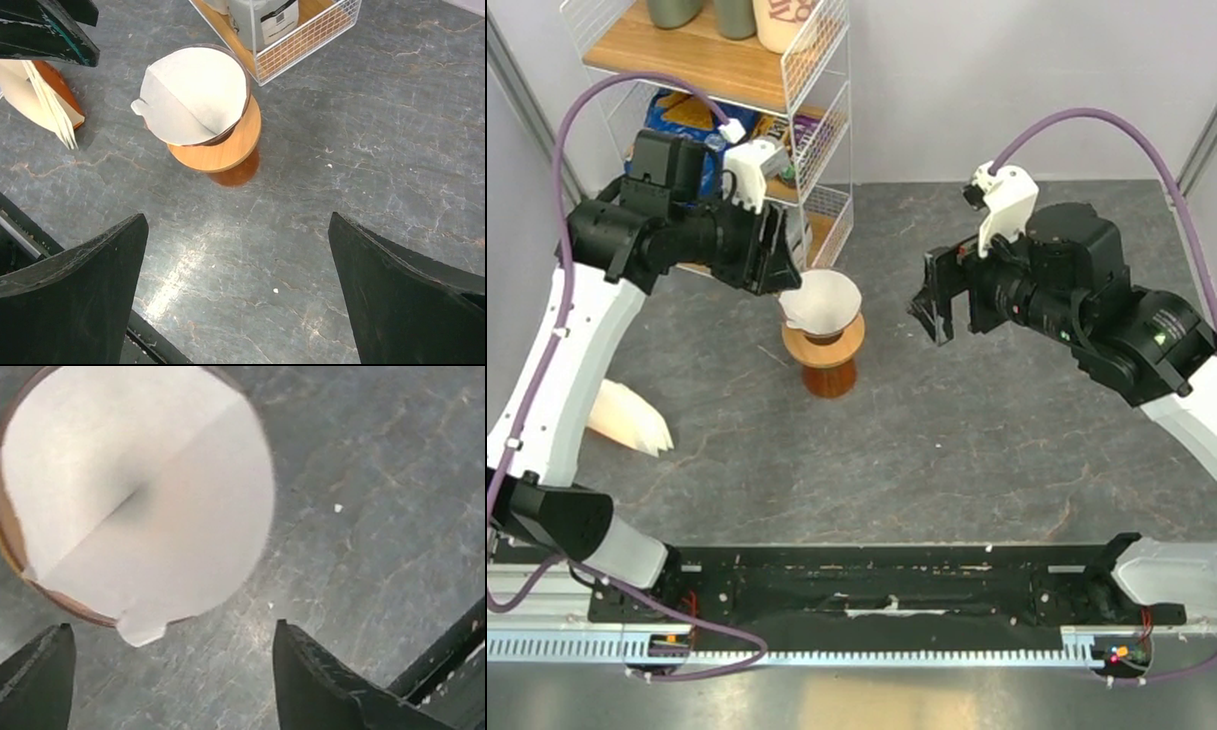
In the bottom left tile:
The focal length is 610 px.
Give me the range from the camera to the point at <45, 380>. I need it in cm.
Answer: Close to 22.6 cm.
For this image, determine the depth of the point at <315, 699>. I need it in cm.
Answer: Its depth is about 9.7 cm.
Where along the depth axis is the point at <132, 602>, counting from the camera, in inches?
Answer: Looks like 9.1 in.
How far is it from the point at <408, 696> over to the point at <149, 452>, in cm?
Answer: I get 37.0 cm.
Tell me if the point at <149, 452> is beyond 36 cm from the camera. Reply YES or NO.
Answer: NO
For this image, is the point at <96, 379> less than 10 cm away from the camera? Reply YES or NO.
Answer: NO
